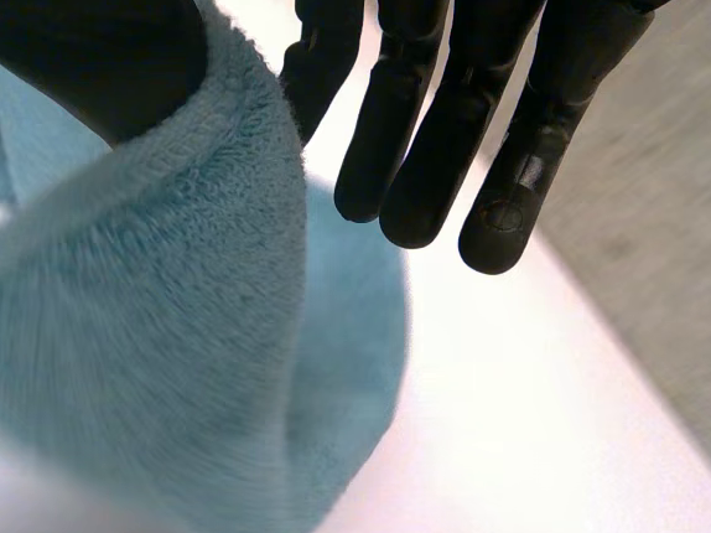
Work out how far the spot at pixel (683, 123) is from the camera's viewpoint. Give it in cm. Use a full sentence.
The spot at pixel (683, 123) appears at a camera distance of 56.4 centimeters.
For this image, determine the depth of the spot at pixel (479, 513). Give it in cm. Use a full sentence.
Along the camera's viewing axis, the spot at pixel (479, 513) is 34.9 centimeters out.
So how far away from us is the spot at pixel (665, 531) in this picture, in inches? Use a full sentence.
The spot at pixel (665, 531) is at a depth of 17.9 inches.
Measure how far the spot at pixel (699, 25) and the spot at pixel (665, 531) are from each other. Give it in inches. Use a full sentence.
The spot at pixel (699, 25) and the spot at pixel (665, 531) are 20.6 inches apart.
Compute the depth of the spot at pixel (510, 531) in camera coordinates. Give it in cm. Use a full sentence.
The depth of the spot at pixel (510, 531) is 35.3 centimeters.
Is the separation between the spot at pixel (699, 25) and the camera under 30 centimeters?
No
